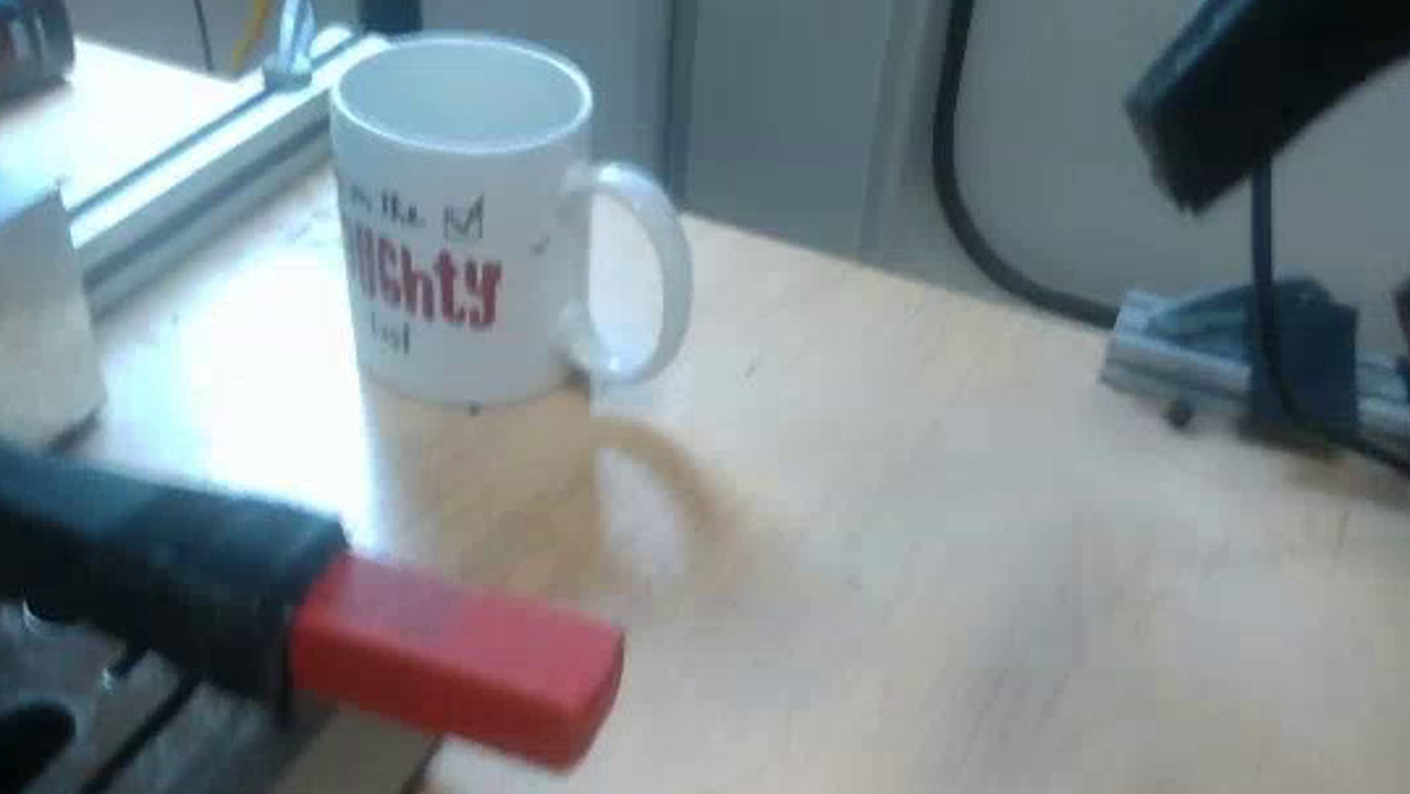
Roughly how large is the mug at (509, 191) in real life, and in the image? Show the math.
Actual size ≈ 11.9 cm
Edge pixels: (491, 36), (533, 393)
Apparent size = √((533 − 491)² + (393 − 36)²) = 359 px
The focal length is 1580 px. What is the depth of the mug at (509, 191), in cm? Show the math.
Distance = focal length × actual size ÷ apparent size = 1580 × 11.9 ÷ 359 = 52.4 cm
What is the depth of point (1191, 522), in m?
0.532
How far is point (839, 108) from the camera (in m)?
1.380
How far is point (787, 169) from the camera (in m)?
1.437
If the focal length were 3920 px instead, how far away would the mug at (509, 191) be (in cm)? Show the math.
Distance = focal length × actual size ÷ apparent size = 3920 × 11.9 ÷ 359 = 129.9 cm
